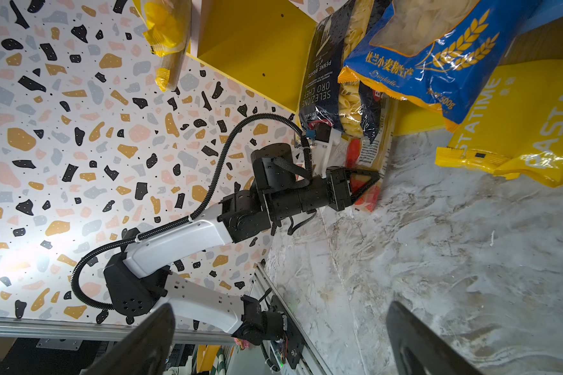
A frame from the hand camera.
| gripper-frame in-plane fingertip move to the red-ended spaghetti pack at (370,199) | right 17.7 cm; down 11.3 cm |
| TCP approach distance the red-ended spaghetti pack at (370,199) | 29.6 cm |
